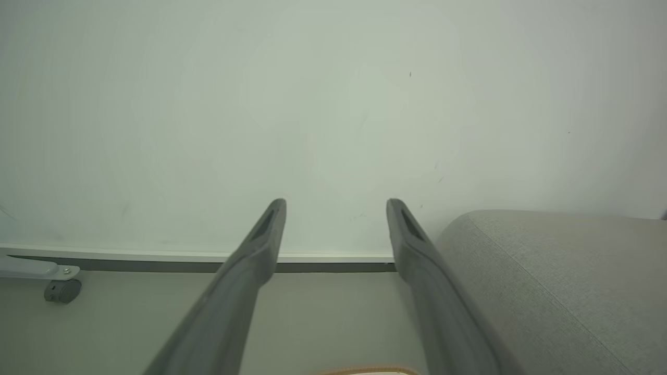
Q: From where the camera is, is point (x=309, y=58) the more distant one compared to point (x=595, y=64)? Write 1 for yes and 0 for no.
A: 0
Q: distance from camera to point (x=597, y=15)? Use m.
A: About 0.560m.
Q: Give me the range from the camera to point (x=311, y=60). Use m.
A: Around 0.507m.
